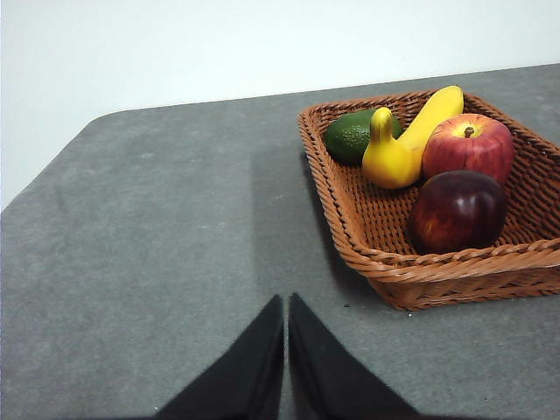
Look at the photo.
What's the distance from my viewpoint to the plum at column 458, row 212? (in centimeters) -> about 25.9 cm
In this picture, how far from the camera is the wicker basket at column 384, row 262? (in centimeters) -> about 22.3 cm
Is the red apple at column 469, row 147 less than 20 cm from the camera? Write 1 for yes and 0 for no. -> 0
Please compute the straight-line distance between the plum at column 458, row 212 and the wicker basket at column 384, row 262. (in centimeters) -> about 7.3 cm
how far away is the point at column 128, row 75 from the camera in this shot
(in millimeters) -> about 662 mm
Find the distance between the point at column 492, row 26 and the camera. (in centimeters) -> about 67.5 cm
